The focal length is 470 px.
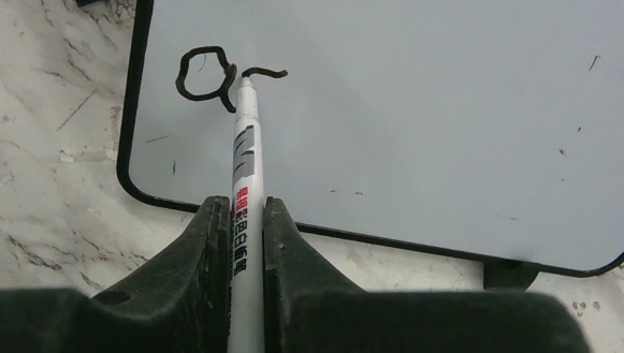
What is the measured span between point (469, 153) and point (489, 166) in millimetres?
15

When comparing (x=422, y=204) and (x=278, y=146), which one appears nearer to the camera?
(x=278, y=146)

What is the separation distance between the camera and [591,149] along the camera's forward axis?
0.239 m

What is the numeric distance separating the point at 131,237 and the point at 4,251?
0.061 metres

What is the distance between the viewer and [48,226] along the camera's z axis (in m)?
0.227

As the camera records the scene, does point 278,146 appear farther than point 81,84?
No

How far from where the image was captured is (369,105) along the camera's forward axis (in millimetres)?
210

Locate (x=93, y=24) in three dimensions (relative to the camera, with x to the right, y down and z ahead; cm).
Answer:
(-13.0, -9.1, 26.0)

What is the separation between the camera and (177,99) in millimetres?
198

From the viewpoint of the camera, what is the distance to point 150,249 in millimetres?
244

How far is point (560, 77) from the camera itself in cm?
21.0

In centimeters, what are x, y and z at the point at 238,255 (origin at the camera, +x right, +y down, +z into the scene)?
(-1.9, 2.1, 12.2)

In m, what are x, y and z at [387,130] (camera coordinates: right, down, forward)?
(0.034, -0.022, 0.219)

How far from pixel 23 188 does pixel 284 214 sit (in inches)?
6.83

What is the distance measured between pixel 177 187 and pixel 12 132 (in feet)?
0.313

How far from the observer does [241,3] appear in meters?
0.174

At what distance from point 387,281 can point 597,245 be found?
0.403 feet

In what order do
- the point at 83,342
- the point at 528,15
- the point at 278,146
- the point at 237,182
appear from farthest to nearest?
the point at 278,146, the point at 528,15, the point at 237,182, the point at 83,342

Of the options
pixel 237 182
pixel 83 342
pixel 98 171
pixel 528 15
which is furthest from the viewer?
pixel 98 171

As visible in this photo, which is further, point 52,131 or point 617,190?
point 617,190

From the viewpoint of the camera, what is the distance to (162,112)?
0.201 m

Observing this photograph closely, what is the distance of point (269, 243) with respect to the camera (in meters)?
0.104

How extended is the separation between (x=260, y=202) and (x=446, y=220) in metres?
0.151
